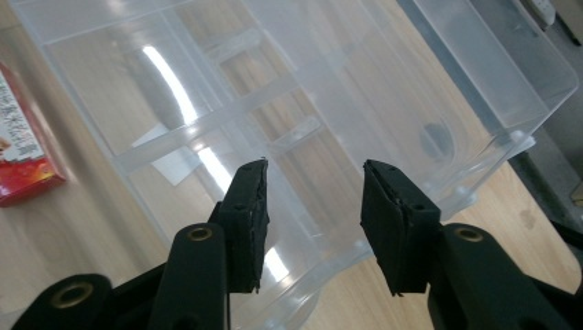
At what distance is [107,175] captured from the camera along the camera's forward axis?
247mm

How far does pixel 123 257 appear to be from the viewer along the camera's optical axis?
23.5 centimetres

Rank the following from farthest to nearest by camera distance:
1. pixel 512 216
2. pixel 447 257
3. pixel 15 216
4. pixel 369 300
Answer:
pixel 512 216
pixel 369 300
pixel 15 216
pixel 447 257

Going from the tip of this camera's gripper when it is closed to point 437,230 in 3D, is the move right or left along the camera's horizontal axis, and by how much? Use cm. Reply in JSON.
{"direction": "right", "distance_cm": 2.7}

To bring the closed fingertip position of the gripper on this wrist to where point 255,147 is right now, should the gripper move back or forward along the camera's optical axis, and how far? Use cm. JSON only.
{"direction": "forward", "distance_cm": 17.5}

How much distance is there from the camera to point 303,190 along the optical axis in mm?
292

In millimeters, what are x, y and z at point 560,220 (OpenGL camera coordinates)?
(1217, -254, -1341)

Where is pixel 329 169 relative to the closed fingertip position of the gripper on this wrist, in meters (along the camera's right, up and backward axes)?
(0.030, 0.001, -0.190)

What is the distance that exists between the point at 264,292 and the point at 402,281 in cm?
20.9

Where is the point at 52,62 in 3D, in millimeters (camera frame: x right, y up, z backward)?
(-206, 88, -256)

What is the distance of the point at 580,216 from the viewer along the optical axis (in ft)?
4.545

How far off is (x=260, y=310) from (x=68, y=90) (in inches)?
9.83

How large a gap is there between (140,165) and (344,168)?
0.191 meters

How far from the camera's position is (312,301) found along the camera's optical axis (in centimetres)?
27.0

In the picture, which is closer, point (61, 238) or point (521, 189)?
point (61, 238)

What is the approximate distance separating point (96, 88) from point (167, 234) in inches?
5.64

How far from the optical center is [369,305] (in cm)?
28.5

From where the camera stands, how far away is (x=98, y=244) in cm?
23.3

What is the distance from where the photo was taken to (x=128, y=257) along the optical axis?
0.236 m

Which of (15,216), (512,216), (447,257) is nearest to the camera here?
(447,257)

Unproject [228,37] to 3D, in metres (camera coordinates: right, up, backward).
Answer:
(-0.065, 0.132, -0.310)

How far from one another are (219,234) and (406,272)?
47mm

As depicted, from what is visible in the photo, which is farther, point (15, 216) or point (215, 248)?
point (15, 216)

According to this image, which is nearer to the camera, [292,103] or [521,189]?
[292,103]

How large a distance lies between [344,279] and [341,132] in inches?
5.78

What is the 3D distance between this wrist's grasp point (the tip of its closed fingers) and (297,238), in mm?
180

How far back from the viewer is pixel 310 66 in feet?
1.072
